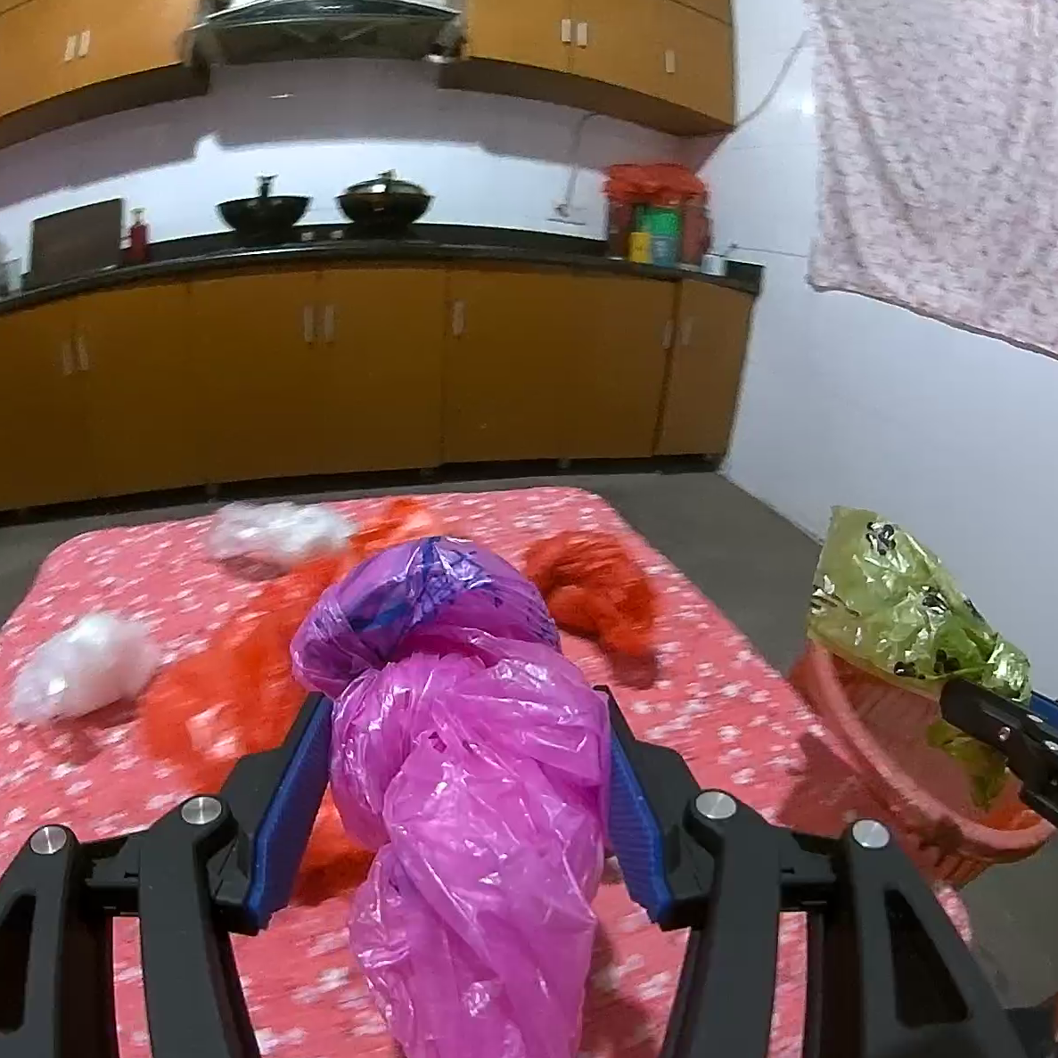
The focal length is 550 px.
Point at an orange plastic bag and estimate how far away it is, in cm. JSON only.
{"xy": [594, 588], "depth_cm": 32.8}
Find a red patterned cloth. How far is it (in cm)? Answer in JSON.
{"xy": [747, 737], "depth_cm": 27.3}
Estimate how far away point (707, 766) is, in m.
0.256
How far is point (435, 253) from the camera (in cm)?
138.9
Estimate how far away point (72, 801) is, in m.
0.208
